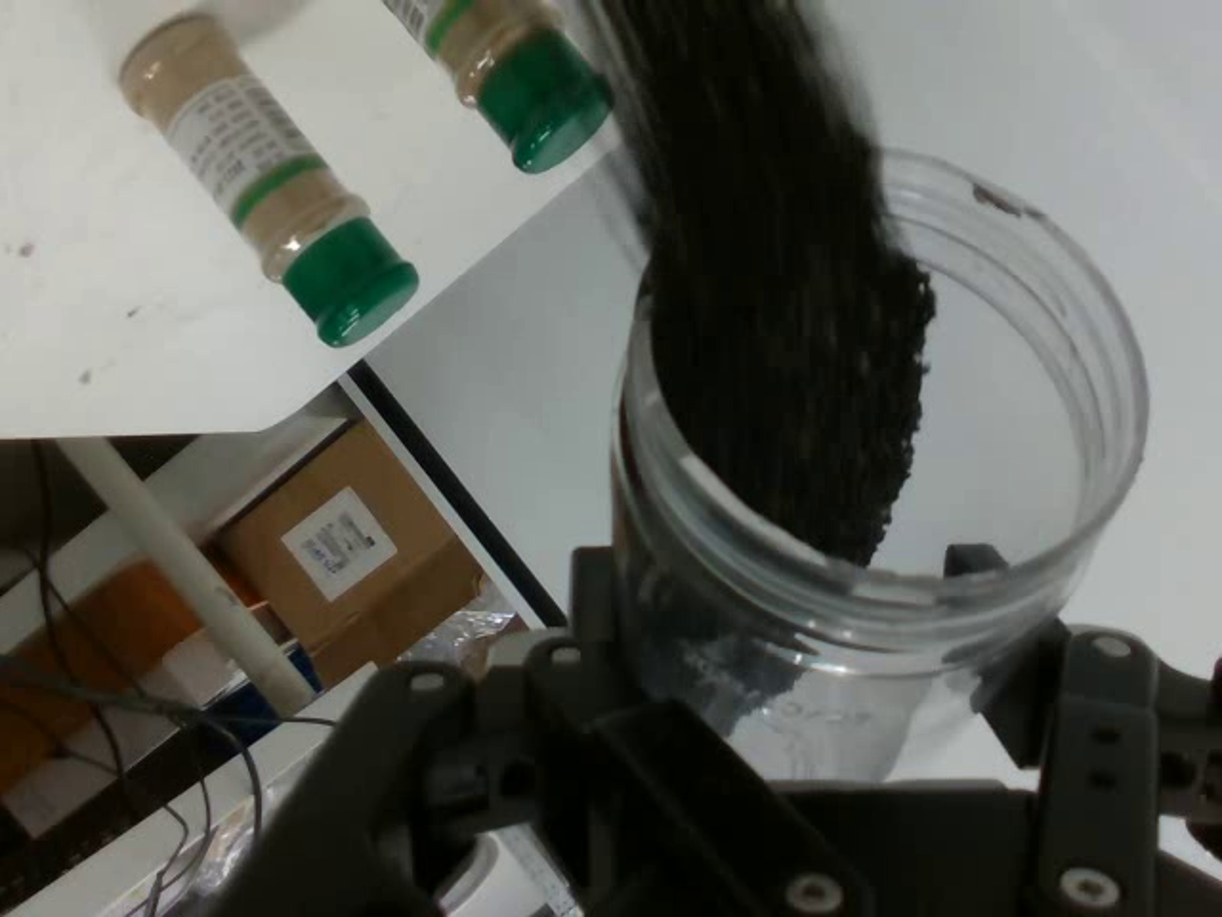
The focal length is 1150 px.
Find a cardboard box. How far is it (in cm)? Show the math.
Position in the image: (350, 553)
Endpoints: (290, 479), (415, 641)
Apparent size = sqrt((415 - 290)^2 + (641 - 479)^2) = 205 px
Actual size ≈ 22.7 cm
Depth = focal length * actual size / apparent size = 1150 * 22.7 / 205 = 127.3 cm
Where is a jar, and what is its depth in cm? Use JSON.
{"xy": [506, 56], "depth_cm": 32.1}
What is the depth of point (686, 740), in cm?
11.5
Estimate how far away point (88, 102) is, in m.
0.345
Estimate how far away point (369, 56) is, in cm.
43.7
